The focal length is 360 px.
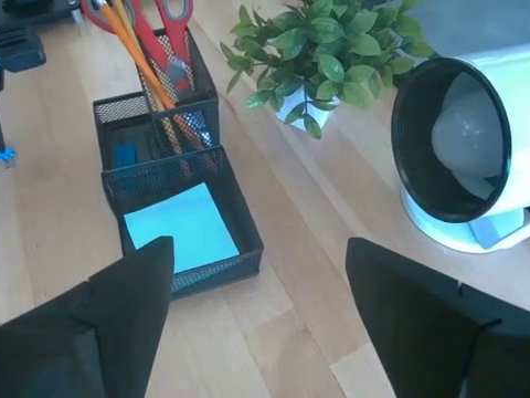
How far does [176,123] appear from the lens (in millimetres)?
288

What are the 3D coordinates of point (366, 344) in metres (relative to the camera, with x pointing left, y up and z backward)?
(-0.075, -0.109, -0.276)

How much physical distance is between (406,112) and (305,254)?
0.453 ft

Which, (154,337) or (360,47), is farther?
(360,47)

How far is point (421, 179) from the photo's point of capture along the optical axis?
0.936ft

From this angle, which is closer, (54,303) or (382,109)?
(54,303)

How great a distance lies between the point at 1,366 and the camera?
0.112ft

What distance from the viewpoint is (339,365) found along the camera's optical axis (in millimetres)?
266

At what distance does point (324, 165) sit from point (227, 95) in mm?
141

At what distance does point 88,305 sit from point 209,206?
249 millimetres

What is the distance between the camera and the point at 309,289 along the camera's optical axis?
0.295 m

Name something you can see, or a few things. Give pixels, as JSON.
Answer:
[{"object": "black mesh organizer", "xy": [163, 175]}]

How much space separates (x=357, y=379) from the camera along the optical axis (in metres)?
0.262

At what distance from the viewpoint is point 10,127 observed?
0.362m

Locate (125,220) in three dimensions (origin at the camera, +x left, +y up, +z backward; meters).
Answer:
(0.121, -0.018, -0.299)

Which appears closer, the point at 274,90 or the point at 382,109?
the point at 274,90

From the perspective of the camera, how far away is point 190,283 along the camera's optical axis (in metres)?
0.268

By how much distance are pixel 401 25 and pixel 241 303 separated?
9.98 inches
